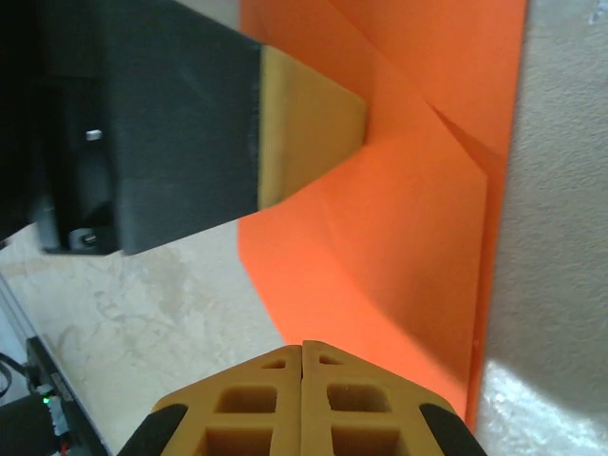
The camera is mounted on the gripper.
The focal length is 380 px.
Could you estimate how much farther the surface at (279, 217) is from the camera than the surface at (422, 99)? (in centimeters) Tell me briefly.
My estimate is 4.1 cm.
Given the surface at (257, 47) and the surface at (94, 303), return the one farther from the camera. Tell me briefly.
I'd go with the surface at (94, 303).
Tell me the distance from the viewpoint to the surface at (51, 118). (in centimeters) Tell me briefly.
Roughly 8.1 cm.
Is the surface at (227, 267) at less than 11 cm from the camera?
No.
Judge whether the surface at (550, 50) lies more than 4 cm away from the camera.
Yes.
